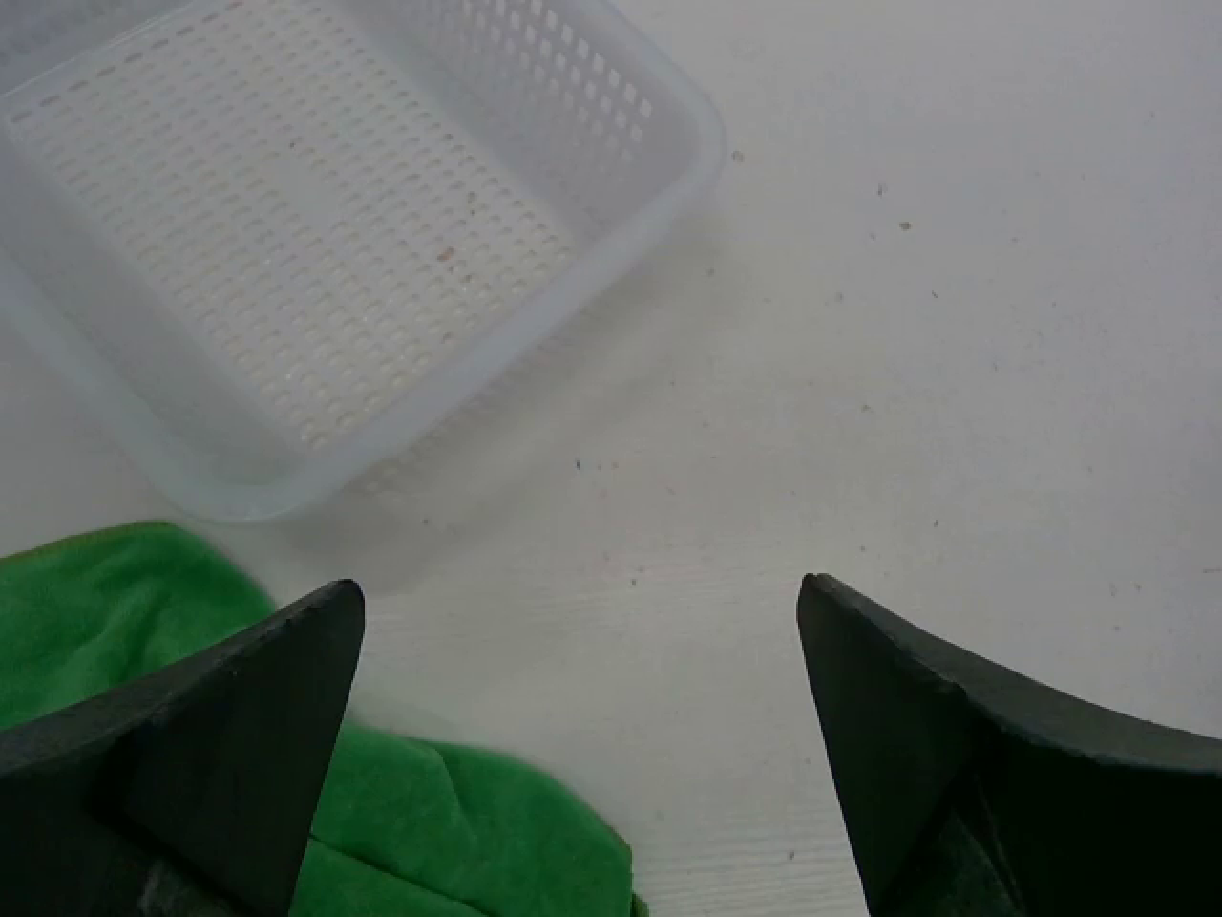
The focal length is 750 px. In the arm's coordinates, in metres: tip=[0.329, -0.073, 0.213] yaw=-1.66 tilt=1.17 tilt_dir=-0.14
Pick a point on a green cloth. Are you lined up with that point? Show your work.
Green cloth: pixel (430, 830)
Where the gripper would land, going straight down: (550, 659)
Offset right in the image ≈ -0.046 m
Offset up in the image ≈ -0.067 m
Image right, in the arm's axes = (cos(yaw), sin(yaw)) = (cos(-1.66), sin(-1.66)) = (-0.089, -0.996)
Image up, in the arm's axes = (-sin(yaw), cos(yaw)) = (0.996, -0.089)
Move = offset right × image right + offset up × image up = -0.046 × (-0.089, -0.996) + (-0.067) × (0.996, -0.089) = (-0.063, 0.052) m
Goal = tip + move = (0.329, -0.073) + (-0.063, 0.052) = (0.266, -0.021) m
Length of the move = √((-0.063)² + 0.052²) = 0.082 m
Lined up (within 0.02 m)? 0.082 ≥ 0.02, so no
